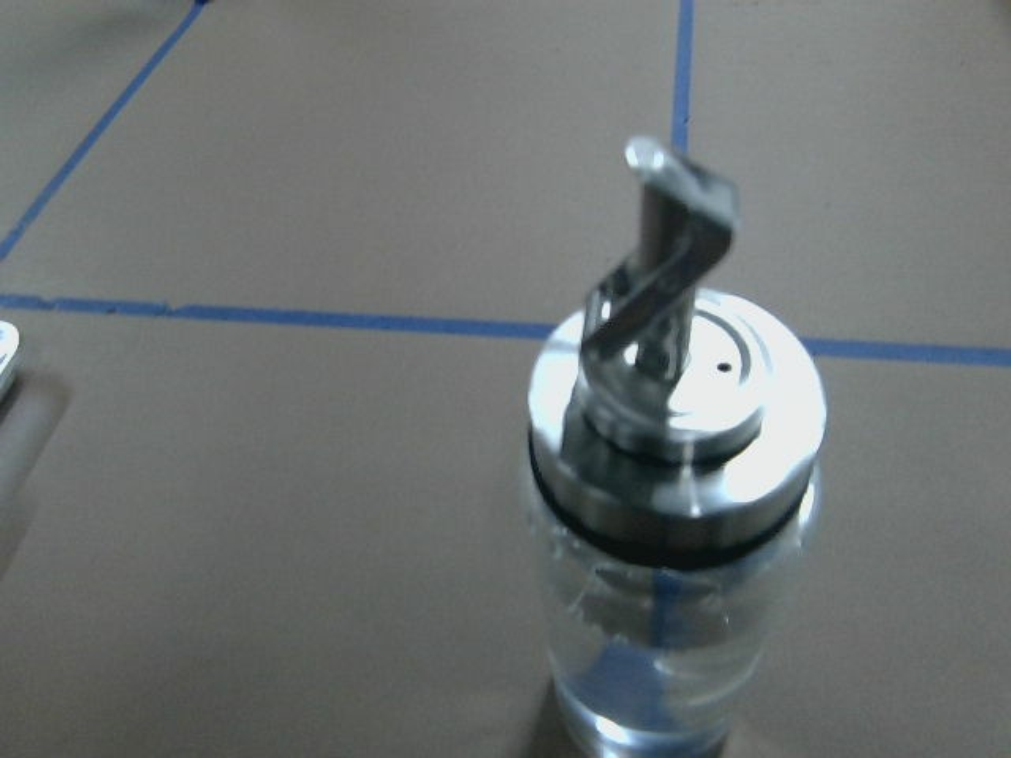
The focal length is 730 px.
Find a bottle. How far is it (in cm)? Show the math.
Location: (680, 401)
Opposite edges: (530, 443), (816, 456)
Span in pixels = √((816 − 530)² + (456 − 443)²) = 286 px
True span ≈ 4.7 cm
Distance from the camera = focal length × true span ÷ span in pixels = 730 × 4.7 ÷ 286 = 12.0 cm
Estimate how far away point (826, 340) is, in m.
0.34
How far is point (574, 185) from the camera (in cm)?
42.4
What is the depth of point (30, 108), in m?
0.54
